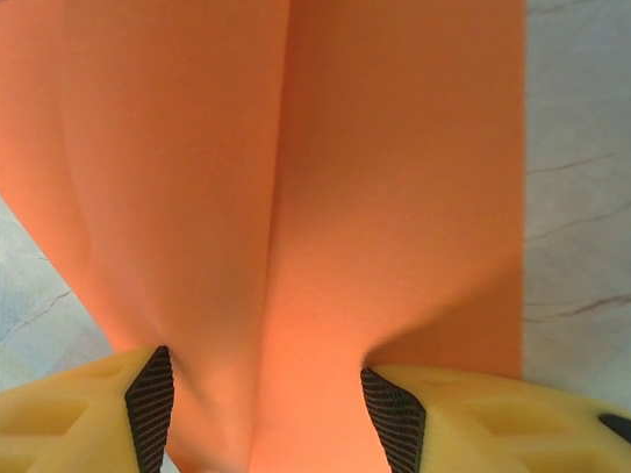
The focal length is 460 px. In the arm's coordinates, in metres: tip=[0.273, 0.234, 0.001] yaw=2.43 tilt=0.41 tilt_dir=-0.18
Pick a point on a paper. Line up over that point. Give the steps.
Paper: at (287, 148)
Spot straight below the gripper: (277, 367)
Offset right in the picture ≈ 0.003 m
Offset up in the picture ≈ 0.054 m
Picture right, in the arm's axes = (cos(yaw), sin(yaw)) = (cos(2.43), sin(2.43)) = (-0.757, 0.653)
Picture up, in the arm's axes = (-sin(yaw), cos(yaw)) = (-0.653, -0.757)
Move = offset right × picture right + offset up × picture up = 0.003 × (-0.757, 0.653) + 0.054 × (-0.653, -0.757) = (-0.038, -0.039) m
Target = tip + move = (0.273, 0.234) + (-0.038, -0.039) = (0.235, 0.195) m
Length of the move = √((-0.038)² + (-0.039)²) = 0.054 m
Lined up before the move (within 0.02 m)? 0.054 ≥ 0.02, so no
